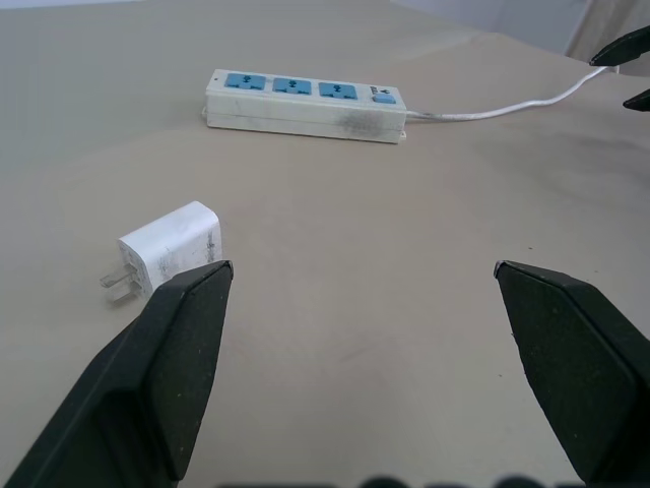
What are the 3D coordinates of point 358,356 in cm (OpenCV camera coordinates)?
(1.5, 5.2, 19.0)

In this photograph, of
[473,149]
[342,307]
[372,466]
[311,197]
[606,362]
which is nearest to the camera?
[606,362]

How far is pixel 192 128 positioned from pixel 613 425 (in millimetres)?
334

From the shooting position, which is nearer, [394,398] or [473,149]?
[394,398]

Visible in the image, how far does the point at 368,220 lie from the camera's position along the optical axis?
26.8 cm

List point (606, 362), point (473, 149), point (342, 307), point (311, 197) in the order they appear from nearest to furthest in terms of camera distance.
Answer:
1. point (606, 362)
2. point (342, 307)
3. point (311, 197)
4. point (473, 149)

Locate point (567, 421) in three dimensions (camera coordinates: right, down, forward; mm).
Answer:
(44, 32, 73)

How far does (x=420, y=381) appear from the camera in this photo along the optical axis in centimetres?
18.3

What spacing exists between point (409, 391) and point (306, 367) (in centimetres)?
4.8

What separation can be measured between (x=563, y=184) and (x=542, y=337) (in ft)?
1.019

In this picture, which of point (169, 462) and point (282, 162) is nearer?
point (169, 462)

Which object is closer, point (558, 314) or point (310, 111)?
point (558, 314)

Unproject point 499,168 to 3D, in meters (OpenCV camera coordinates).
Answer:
(0.149, -0.066, 0.345)

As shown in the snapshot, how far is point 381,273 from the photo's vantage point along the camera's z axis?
0.760 ft

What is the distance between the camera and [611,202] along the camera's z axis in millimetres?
326

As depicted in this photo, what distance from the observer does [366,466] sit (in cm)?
15.3

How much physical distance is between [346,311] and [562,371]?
5.49 inches

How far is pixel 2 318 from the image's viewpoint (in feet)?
0.596

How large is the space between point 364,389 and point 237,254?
103 millimetres

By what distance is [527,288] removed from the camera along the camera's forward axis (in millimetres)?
87

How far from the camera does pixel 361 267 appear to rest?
0.233 metres

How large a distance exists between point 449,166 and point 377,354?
20.4 cm

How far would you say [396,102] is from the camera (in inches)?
13.43
